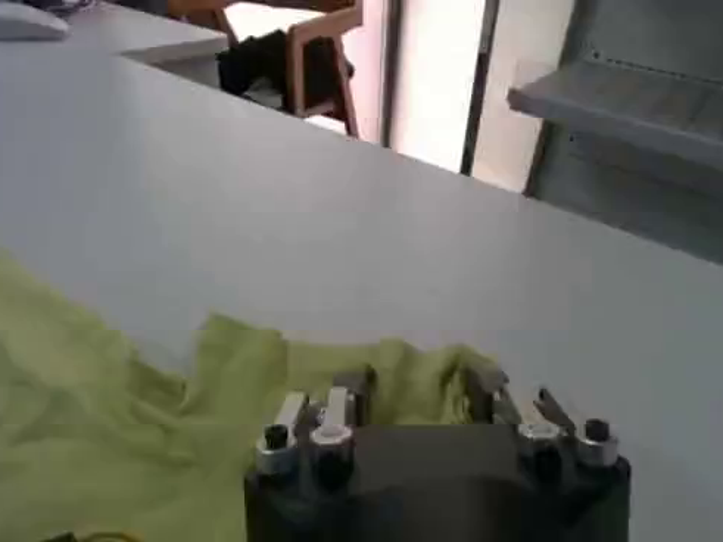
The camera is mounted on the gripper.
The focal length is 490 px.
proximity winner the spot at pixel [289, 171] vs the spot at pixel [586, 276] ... The spot at pixel [586, 276]
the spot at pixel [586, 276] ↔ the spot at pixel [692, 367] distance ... 73 millimeters
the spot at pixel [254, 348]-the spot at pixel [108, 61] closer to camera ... The spot at pixel [254, 348]
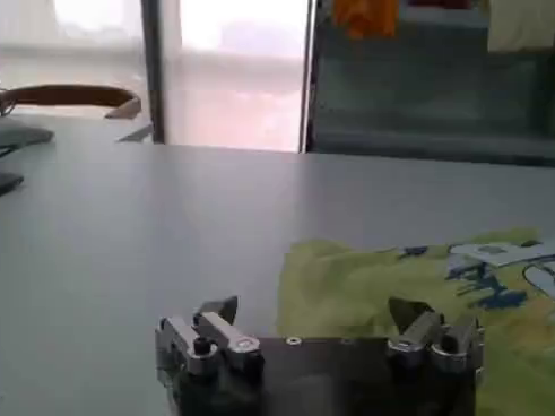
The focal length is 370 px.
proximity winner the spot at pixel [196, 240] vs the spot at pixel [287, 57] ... The spot at pixel [196, 240]
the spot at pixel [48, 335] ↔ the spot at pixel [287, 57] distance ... 1580 millimeters
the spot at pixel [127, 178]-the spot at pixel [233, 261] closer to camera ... The spot at pixel [233, 261]
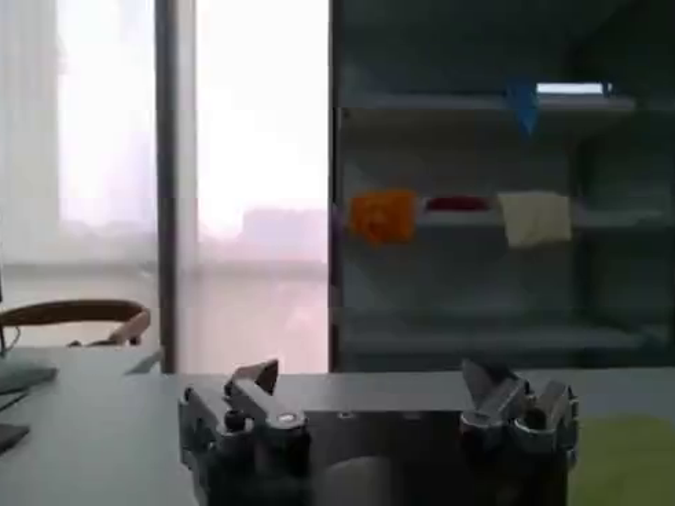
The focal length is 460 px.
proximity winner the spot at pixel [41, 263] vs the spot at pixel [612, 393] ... The spot at pixel [612, 393]
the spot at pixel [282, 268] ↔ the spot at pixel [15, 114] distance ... 1271 millimeters
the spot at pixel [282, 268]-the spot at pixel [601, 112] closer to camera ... The spot at pixel [601, 112]
